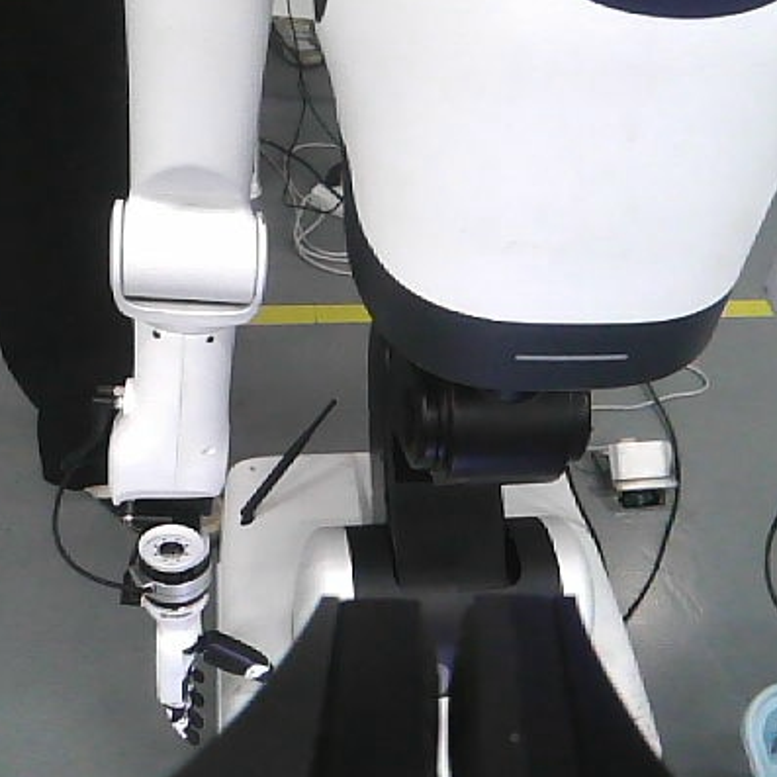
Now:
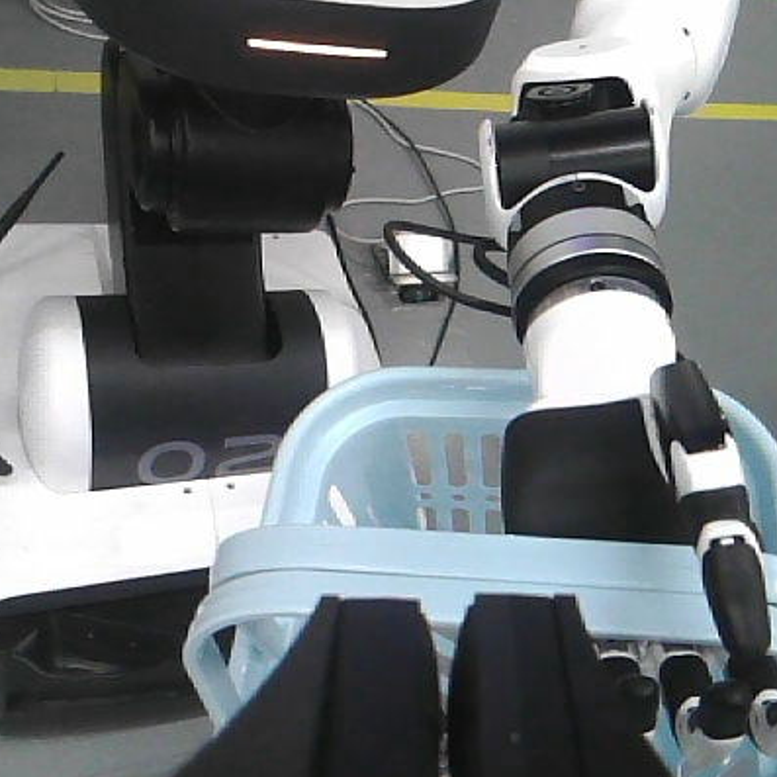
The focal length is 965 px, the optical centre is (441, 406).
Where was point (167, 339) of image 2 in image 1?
[420, 567]
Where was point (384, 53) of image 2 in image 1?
[625, 356]
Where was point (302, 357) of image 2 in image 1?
[539, 583]
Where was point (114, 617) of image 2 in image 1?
out of view
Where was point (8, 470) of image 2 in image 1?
hidden
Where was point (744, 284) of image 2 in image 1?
out of view
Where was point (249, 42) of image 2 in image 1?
[515, 357]
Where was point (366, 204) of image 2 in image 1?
hidden
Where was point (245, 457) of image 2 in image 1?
hidden
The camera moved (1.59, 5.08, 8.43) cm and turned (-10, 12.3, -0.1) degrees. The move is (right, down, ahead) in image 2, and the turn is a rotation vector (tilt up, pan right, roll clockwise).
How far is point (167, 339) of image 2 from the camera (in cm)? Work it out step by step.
Match in image 1: (420, 567)
Lens distortion: small
Corrected for the turn = (420, 567) rotated by (10, -12.3, 0.1) degrees = (210, 398)
Parallax in y = 398 − 339 = 59 px
Pixels from centre = 398 − 406 = -8 px
Depth = (focal length × move down − pixels from centre × move ahead) ÷ parallax = (965 × 5.08 − (-8) × 8.43) ÷ 59 = (4902.2 − (-67.44)) ÷ 59 = 4969.64 ÷ 59 = 84.2 cm
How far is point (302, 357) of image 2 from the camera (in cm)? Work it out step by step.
Match in image 1: (539, 583)
Lens distortion: small
Corrected for the turn = (539, 583) rotated by (10, -12.3, 0.1) degrees = (330, 412)
Parallax in y = 412 − 357 = 55 px
Pixels from centre = 412 − 406 = 6 px
Depth = (focal length × move down − pixels from centre × move ahead) ÷ parallax = (965 × 5.08 − 6 × 8.43) ÷ 55 = (4902.2 − 50.58) ÷ 55 = 4851.62 ÷ 55 = 88.2 cm
